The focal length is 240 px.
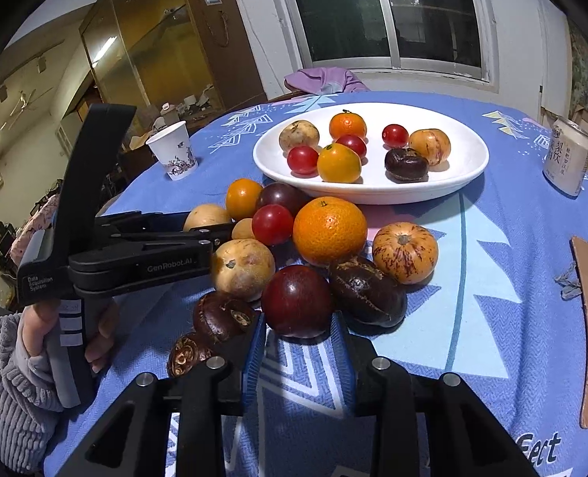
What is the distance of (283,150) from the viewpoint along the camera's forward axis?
0.884ft

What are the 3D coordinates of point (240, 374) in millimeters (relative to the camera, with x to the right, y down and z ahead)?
(-18, 44, 68)

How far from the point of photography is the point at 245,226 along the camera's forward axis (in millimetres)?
174

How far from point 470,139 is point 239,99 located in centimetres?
127.5

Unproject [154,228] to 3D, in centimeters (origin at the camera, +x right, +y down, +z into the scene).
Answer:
(-12.7, -1.1, 19.3)

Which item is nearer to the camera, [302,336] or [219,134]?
[302,336]

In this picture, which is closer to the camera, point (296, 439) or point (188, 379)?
point (188, 379)

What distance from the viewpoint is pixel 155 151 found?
32.2 cm

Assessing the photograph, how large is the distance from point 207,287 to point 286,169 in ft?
0.479

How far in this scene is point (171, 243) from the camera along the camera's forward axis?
0.410 feet

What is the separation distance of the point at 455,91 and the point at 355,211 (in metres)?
1.356

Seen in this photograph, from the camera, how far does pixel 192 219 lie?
0.193 m

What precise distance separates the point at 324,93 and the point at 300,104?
59.9cm

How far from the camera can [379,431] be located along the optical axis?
0.043 meters

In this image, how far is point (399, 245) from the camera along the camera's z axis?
0.409 feet

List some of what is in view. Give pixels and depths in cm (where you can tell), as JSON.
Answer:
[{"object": "grey ribbed sleeve", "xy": [6, 374]}, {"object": "dark red plum", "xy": [296, 302], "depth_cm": 10.7}, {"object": "wrinkled dark brown fruit", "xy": [222, 317], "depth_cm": 10.7}, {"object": "white oval dish", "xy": [464, 174]}, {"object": "can", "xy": [567, 163]}, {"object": "paper cup", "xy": [173, 155], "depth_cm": 33.1}]

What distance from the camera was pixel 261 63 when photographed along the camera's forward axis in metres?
1.204

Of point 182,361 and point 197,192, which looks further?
point 197,192
